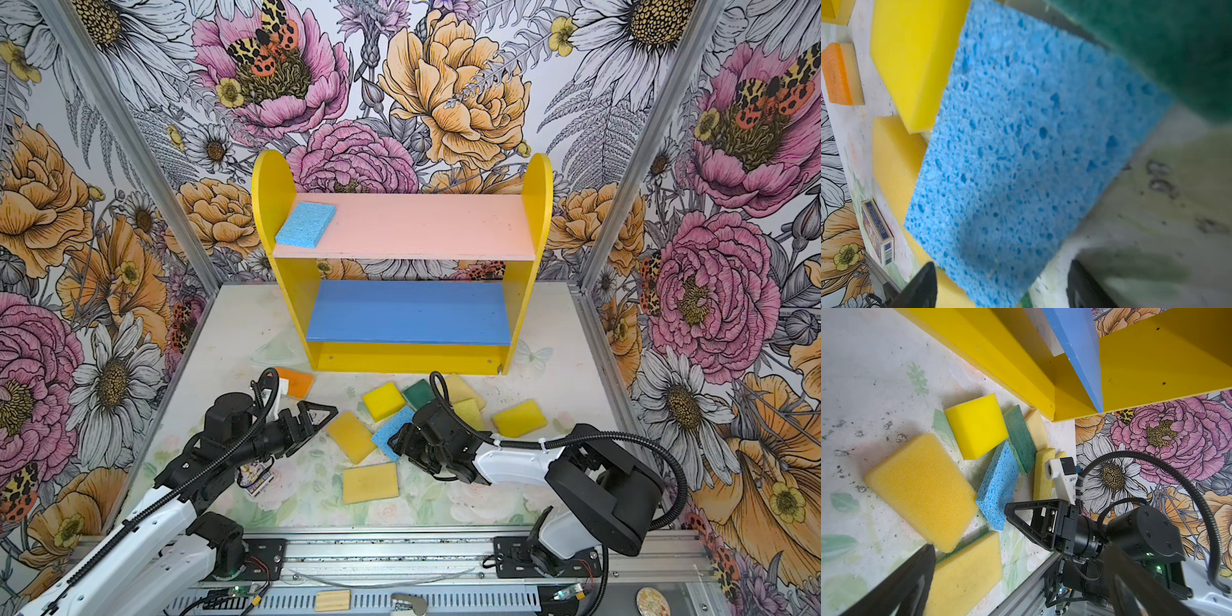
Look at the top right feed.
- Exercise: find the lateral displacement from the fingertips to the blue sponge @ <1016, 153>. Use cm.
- 0.6 centimeters right
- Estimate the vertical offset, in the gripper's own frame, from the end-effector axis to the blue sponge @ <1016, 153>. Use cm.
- 5.4 centimeters up
